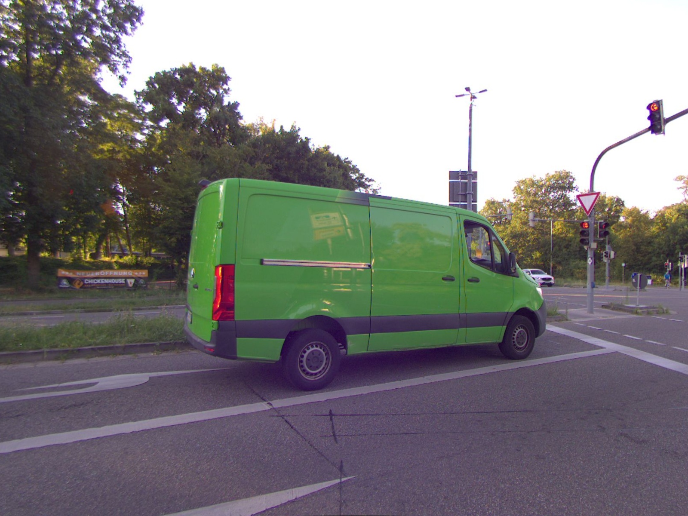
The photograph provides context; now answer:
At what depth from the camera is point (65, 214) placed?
20.0 meters

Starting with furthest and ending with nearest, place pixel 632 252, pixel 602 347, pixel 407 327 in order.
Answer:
1. pixel 632 252
2. pixel 602 347
3. pixel 407 327

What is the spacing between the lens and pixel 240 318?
14.9 feet

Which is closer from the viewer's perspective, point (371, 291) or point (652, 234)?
point (371, 291)

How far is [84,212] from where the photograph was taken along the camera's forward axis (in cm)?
2098

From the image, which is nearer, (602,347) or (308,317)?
(308,317)

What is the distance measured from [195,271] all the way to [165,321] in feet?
10.1

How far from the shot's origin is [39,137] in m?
18.9

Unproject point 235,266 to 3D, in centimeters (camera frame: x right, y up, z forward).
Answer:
(-115, -9, 455)

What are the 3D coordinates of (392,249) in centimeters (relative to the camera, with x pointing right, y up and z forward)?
(64, 11, 552)

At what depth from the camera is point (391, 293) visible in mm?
5455

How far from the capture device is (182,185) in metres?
24.6

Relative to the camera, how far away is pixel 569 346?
24.6ft

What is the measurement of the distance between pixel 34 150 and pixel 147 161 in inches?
1177

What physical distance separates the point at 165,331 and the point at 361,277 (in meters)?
3.87

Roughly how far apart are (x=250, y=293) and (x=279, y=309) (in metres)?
0.37

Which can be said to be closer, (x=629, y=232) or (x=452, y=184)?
(x=452, y=184)

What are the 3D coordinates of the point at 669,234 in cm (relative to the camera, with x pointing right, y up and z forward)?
(4465, 311, 5660)

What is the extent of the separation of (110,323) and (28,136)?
13.9m

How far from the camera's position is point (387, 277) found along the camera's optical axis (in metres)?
5.45

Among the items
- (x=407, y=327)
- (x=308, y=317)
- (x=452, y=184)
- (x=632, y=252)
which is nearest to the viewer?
(x=308, y=317)

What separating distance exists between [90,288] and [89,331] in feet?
49.1

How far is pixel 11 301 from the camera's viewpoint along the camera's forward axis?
15244 mm
